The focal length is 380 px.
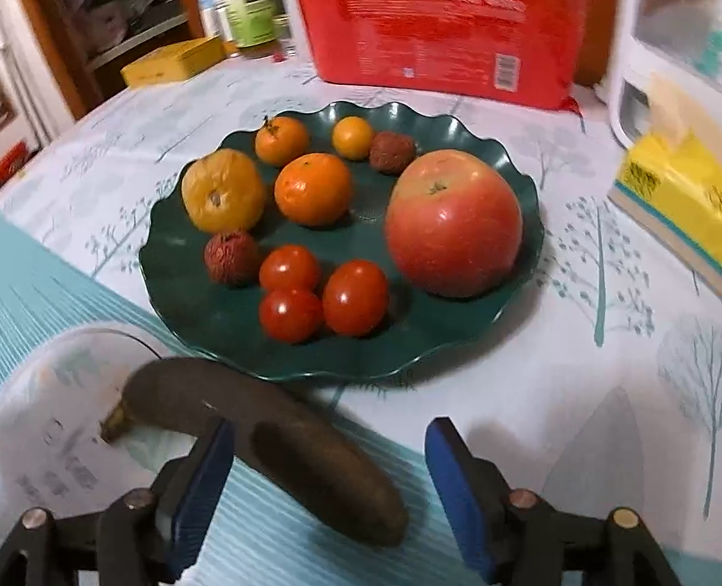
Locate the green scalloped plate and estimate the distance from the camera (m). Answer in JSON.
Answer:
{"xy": [449, 338], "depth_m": 0.152}

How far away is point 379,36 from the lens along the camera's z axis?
316mm

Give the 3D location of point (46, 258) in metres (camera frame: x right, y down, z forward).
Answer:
(-0.281, -0.039, 0.254)

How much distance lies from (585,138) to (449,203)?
0.26m

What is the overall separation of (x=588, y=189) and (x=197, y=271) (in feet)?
0.93

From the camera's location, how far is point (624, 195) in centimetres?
22.4

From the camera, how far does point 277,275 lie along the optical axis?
6.98 inches

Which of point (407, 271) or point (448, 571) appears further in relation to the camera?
point (407, 271)

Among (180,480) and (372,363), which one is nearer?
(180,480)

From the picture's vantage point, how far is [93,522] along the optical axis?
0.191 ft

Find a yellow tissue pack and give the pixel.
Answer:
(691, 208)

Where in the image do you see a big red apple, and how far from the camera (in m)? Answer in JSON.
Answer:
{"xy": [451, 220], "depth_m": 0.151}

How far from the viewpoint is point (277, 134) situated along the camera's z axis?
0.25 metres

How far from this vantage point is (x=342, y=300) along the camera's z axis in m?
0.16

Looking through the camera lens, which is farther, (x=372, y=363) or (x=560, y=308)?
(x=560, y=308)

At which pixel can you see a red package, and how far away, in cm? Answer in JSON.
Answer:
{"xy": [438, 35], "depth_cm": 29.7}

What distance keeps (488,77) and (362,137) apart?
0.18 meters

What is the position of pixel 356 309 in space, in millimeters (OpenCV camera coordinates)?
(-2, 7, 160)

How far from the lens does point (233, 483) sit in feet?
0.47

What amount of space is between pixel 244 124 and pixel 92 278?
0.21 meters

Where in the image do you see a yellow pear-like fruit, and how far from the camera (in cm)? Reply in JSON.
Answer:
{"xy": [222, 189], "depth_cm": 19.9}

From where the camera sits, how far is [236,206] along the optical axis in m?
0.20
